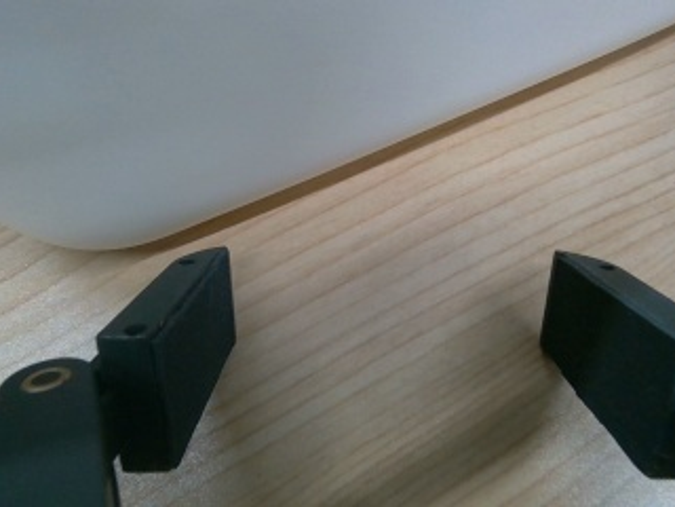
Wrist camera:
[request] Please tell me the depth of the spot at (452, 123) as seen from the camera. Use a full sentence.
[reply] The spot at (452, 123) lies at roughly 13.7 centimetres from the camera.
[request] What's the depth to the spot at (313, 74)? Use a full sentence.
[reply] Relative to the camera, the spot at (313, 74) sits at a depth of 9.1 centimetres.
[request] Find the depth of the spot at (184, 303). Use a full sentence.
[reply] Seen from the camera, the spot at (184, 303) lies at a depth of 7.4 centimetres.
[request] Say how far the spot at (165, 148) is from the spot at (184, 303). Use a full sentence.
[reply] The spot at (165, 148) and the spot at (184, 303) sit about 3.3 centimetres from each other.
[request] Check which of the spot at (163, 398) and the spot at (165, 148) is farther from the camera. Use a full sentence.
[reply] Between the spot at (163, 398) and the spot at (165, 148), the object deeper in the scene is the spot at (165, 148).
